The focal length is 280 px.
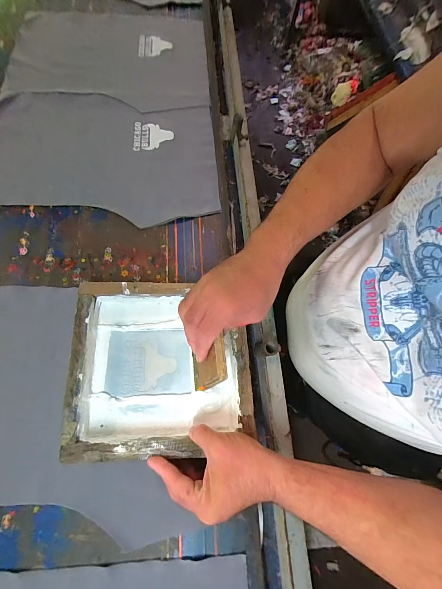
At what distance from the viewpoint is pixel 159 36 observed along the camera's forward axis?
2.316ft

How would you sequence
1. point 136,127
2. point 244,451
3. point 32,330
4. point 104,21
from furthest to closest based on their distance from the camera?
1. point 104,21
2. point 136,127
3. point 32,330
4. point 244,451

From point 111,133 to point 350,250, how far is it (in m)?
0.540

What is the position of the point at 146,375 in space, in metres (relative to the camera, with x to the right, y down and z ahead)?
(-0.117, 0.125, 0.427)

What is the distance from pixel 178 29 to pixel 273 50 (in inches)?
75.49

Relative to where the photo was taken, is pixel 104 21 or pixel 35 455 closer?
pixel 35 455

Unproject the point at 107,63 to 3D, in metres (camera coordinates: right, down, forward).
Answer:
(-0.269, -0.547, 0.634)

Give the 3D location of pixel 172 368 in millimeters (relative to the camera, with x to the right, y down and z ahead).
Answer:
(-77, 117, 433)

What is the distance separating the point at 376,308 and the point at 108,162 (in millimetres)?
550

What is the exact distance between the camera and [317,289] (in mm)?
387

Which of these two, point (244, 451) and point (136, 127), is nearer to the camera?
point (244, 451)

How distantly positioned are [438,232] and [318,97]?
213.7 cm

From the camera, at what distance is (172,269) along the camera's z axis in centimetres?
49.3

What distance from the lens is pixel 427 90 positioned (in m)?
0.264

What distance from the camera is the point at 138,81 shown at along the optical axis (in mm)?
629

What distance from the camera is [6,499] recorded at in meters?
0.359

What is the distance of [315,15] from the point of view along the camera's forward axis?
1.952 metres

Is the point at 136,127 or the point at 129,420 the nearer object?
the point at 129,420

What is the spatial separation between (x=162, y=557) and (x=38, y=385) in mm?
295

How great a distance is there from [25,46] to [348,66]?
1.964 meters

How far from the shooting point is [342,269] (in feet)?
1.195

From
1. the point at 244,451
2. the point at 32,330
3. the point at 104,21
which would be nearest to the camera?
the point at 244,451

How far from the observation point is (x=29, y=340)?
0.440 m
